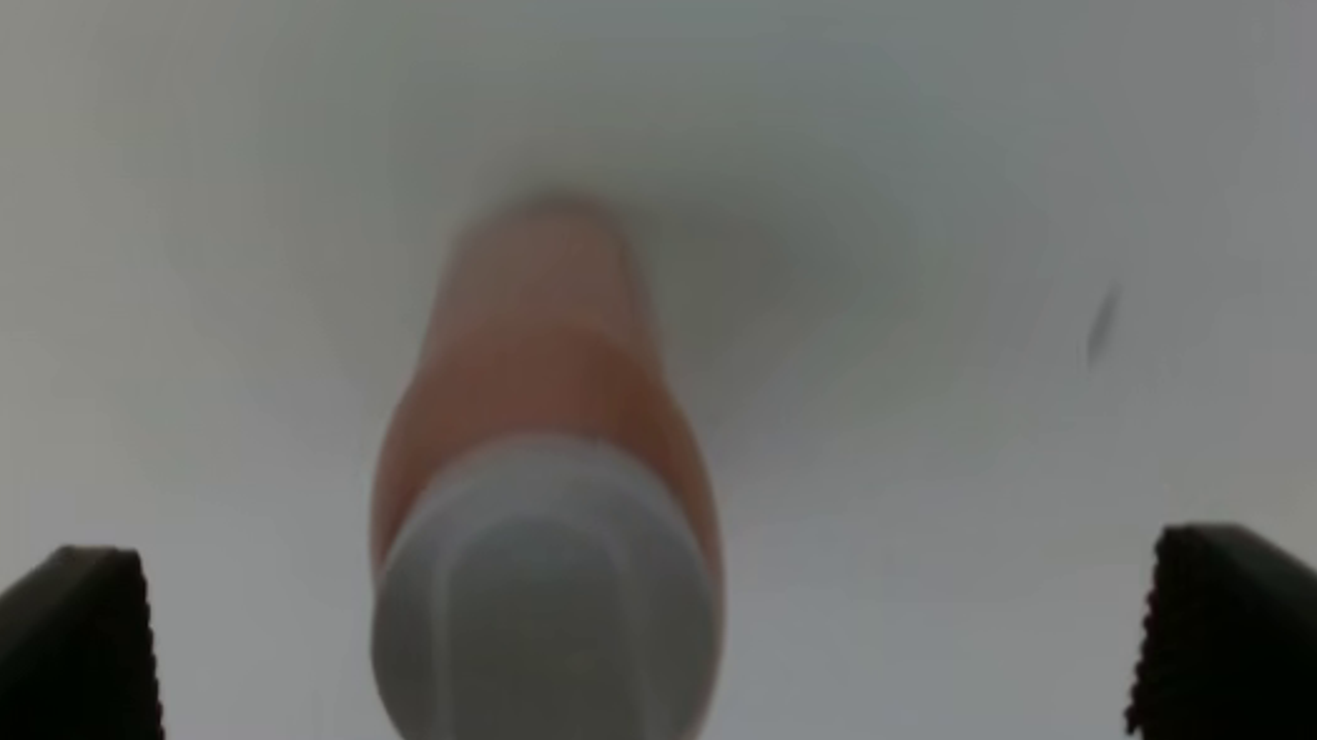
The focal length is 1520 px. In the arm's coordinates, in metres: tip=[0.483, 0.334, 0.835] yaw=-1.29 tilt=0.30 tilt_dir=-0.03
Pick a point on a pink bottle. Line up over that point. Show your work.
Pink bottle: at (550, 585)
Where the gripper would land: (652, 582)
Offset right in the picture ≈ -0.008 m
Offset up in the picture ≈ 0.000 m
Picture right, in the arm's axes = (cos(yaw), sin(yaw)) = (cos(-1.29), sin(-1.29)) = (0.277, -0.961)
Picture up, in the arm's axes = (-sin(yaw), cos(yaw)) = (0.961, 0.277)
Move = offset right * picture right + offset up * picture up = -0.008 * (0.277, -0.961) + 0.000 * (0.961, 0.277) = (-0.002, 0.008) m
Target = tip + move = (0.483, 0.334) + (-0.002, 0.008) = (0.481, 0.342) m
Length of the move = sqrt((-0.002)^2 + 0.008^2) = 0.008 m
Lined up already (within 0.02 m)? 0.008 < 0.02, so yes
